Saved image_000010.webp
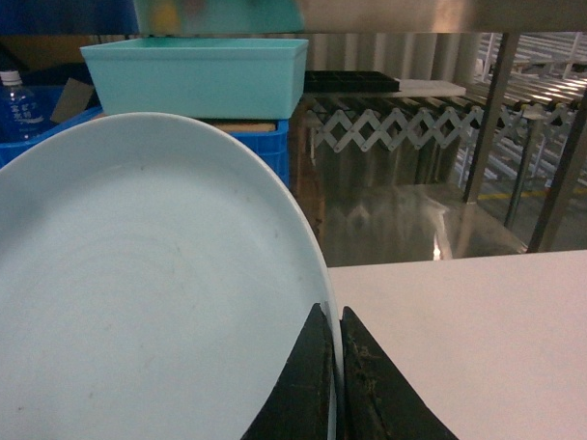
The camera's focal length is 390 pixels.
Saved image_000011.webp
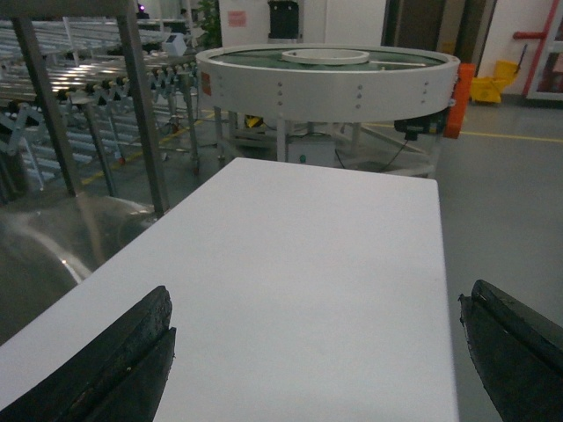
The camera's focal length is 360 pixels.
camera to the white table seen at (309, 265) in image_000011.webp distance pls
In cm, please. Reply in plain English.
About 54 cm.
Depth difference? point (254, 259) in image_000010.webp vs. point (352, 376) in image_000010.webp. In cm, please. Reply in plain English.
Roughly 4 cm.
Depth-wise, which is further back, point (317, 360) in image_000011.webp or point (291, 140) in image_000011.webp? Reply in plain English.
Point (291, 140) in image_000011.webp, by depth.
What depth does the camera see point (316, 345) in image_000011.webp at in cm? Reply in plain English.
Close to 41 cm.
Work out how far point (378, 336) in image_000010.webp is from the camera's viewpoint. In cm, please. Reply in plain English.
Close to 48 cm.
